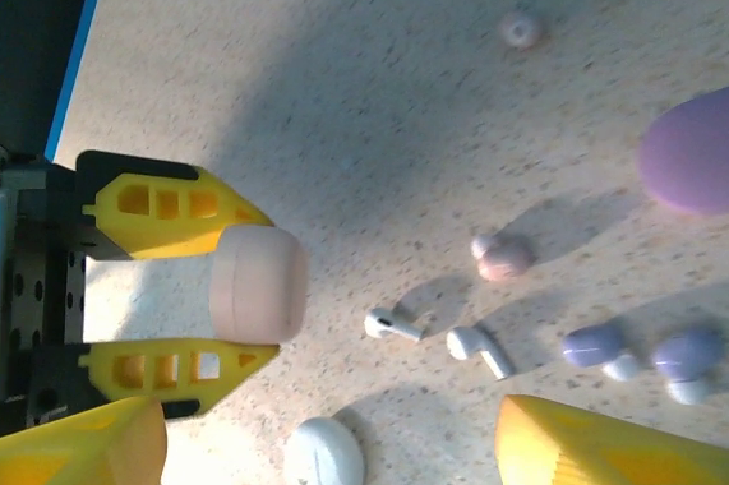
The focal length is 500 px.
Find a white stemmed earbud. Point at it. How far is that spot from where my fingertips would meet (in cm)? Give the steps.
Where the fingertips would meet: pixel (329, 421), depth ≈ 9.3 cm
White stemmed earbud: pixel (466, 340), depth ≈ 23.2 cm
Ahead = object depth - fingertip depth = 23.2 - 9.3 = 13.9 cm
Right of the fingertips ≈ 6.6 cm
Down from the fingertips ≈ 1.4 cm
Total distance = √(ahead² + right² + down²) = √(13.9² + 6.6² + 1.4²) = 15.5 cm
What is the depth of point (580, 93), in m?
0.221
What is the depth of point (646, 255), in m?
0.197
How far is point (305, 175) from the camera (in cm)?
32.7
